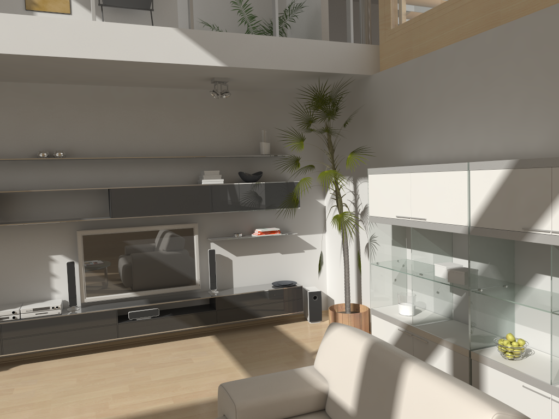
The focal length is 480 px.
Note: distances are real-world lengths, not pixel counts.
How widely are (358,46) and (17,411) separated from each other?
4.33 metres

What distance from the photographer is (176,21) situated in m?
5.19

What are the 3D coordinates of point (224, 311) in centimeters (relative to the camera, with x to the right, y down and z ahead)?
(-60, 110, 522)

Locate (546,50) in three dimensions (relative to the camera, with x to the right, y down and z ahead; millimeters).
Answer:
(1676, -998, 3036)

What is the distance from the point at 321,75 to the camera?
4774 millimetres

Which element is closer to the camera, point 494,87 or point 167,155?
point 494,87

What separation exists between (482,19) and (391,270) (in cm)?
219

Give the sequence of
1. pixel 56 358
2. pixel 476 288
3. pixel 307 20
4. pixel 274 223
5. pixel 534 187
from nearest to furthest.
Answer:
pixel 534 187 < pixel 476 288 < pixel 56 358 < pixel 274 223 < pixel 307 20

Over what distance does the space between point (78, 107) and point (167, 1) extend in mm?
1468

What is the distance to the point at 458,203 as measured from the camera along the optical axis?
3.27 meters

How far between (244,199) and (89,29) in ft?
7.32

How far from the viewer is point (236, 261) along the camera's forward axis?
5559 mm

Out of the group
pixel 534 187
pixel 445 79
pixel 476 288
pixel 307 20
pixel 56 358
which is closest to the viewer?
pixel 534 187

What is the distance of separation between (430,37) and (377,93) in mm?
768

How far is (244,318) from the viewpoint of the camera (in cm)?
531

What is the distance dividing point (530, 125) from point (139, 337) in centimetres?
420

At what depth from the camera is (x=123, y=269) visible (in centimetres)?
501

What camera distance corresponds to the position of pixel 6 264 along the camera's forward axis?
469 cm

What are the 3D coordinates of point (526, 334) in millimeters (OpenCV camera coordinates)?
(1680, 852, 3292)

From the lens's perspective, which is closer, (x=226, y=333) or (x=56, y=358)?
(x=56, y=358)

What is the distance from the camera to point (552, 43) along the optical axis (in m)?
3.00

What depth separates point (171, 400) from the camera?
3.76 meters

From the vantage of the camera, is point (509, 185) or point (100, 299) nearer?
point (509, 185)
